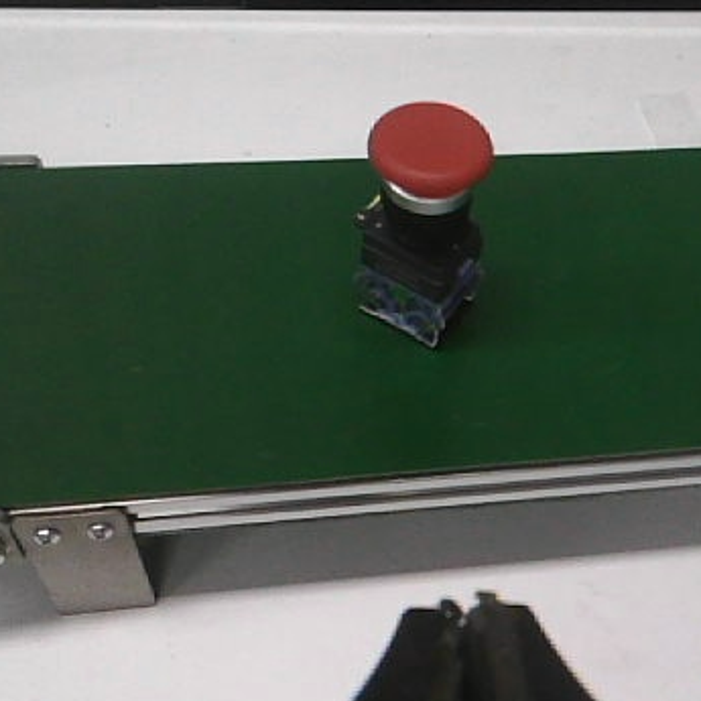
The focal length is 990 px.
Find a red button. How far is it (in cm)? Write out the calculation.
Position in the image: (429, 147)
Edge pixels: (368, 150), (492, 150)
Span in the image = 492 - 368 = 124 px
Physical span ≈ 3.7 cm
Distance from the camera = focal length * physical span / span in the image = 990 * 3.7 / 124 = 29.5 cm
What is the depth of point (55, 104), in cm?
49.7
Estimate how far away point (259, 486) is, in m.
0.313
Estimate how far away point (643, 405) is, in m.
0.344
